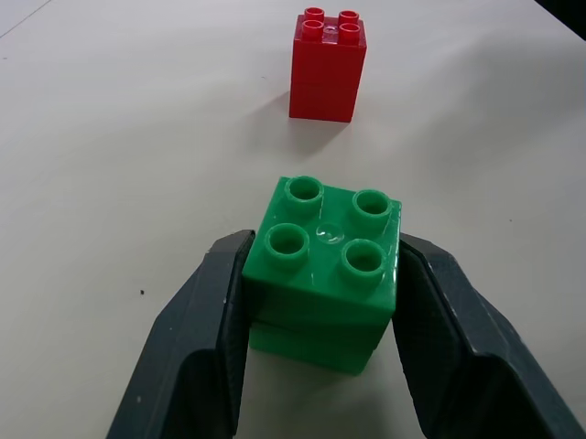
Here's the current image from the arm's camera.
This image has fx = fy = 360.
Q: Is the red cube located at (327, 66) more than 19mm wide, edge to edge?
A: yep
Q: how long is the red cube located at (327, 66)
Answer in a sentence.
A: The actual length of the red cube located at (327, 66) is close to 49mm.
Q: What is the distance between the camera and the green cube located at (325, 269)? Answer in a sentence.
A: The estimated depth of the green cube located at (325, 269) from the camera is 77mm.
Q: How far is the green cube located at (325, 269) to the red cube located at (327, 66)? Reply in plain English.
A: Straight-line distance, the green cube located at (325, 269) to the red cube located at (327, 66): 119mm.
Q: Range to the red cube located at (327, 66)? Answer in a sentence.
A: The red cube located at (327, 66) is at a depth of 164mm.
